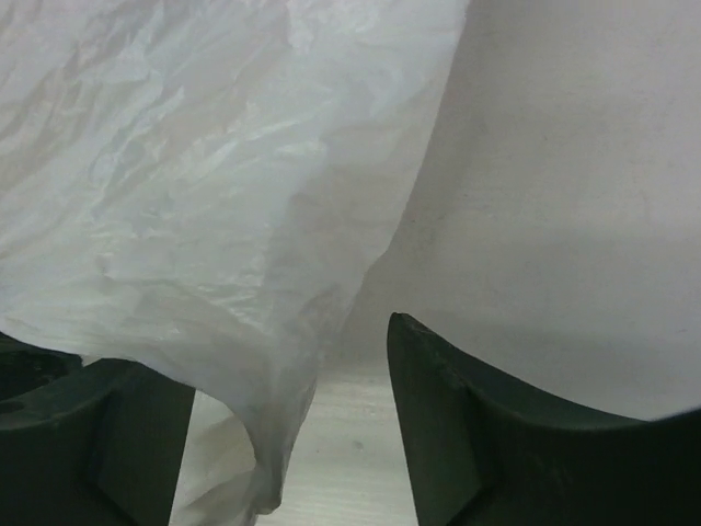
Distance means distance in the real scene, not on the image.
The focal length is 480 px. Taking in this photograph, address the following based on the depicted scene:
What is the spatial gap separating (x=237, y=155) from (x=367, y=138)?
2.23 inches

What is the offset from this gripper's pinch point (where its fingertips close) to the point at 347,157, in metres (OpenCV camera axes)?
(0.017, -0.061, 0.046)

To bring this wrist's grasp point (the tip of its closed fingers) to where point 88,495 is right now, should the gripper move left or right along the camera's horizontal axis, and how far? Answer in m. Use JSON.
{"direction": "left", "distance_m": 0.021}

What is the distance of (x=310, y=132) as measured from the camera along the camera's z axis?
0.643ft

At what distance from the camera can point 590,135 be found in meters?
0.182

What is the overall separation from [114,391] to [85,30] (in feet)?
0.688

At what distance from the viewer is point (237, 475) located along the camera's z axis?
0.703 feet

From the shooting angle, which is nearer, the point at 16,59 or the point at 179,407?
the point at 179,407

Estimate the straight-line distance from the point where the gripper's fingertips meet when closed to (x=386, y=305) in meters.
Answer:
0.061

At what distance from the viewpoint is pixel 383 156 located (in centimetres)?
19.4

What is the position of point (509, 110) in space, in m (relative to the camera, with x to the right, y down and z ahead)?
(0.060, -0.058, 0.186)

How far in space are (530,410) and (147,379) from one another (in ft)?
0.231

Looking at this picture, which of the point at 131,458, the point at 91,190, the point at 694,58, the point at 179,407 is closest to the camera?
the point at 131,458

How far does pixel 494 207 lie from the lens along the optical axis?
0.622 feet

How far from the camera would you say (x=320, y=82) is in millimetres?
196

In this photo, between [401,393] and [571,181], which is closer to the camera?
[401,393]

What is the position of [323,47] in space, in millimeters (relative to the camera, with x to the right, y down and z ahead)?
(-11, -89, 195)

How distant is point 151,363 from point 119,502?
0.091ft

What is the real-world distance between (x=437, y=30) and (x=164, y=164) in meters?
0.129

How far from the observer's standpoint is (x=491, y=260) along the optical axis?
0.627 feet

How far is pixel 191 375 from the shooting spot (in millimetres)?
125

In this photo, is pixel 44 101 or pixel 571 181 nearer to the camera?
pixel 571 181

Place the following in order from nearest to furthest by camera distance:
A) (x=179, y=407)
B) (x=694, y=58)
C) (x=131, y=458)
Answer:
(x=131, y=458), (x=179, y=407), (x=694, y=58)

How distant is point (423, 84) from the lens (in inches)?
7.46

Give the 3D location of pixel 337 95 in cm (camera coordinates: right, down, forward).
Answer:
(-0.5, -6.8, 19.5)

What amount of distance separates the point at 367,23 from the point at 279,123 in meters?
0.052

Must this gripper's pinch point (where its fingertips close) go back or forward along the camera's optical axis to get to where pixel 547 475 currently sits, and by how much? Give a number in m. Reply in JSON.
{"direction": "back", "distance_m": 0.090}
